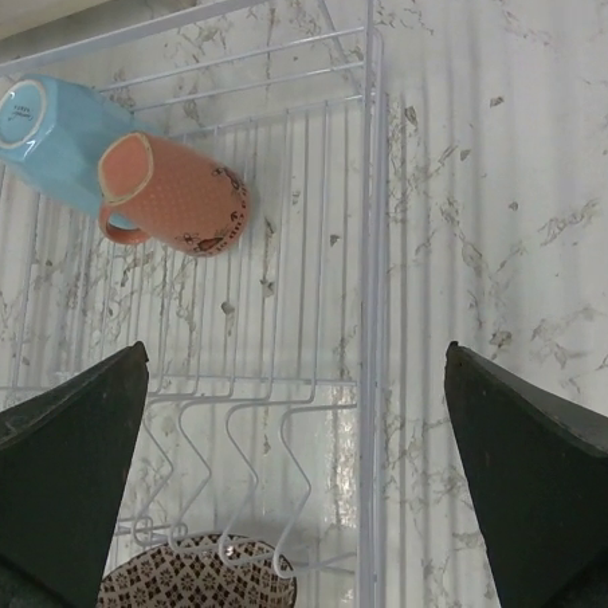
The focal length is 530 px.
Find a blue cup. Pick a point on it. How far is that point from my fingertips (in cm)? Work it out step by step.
Where the fingertips would meet: at (294, 360), depth ≈ 14.9 cm
Blue cup: at (54, 128), depth ≈ 31.2 cm
Forward = object depth - fingertip depth = 31.2 - 14.9 = 16.3 cm
Right of the fingertips ≈ -14.6 cm
Down from the fingertips ≈ -11.6 cm
Straight-line distance = √(forward² + right² + down²) = √(16.3² + (-14.6)² + (-11.6)²) = 24.8 cm
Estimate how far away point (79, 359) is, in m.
0.44
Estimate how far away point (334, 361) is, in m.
0.35
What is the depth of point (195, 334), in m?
0.40
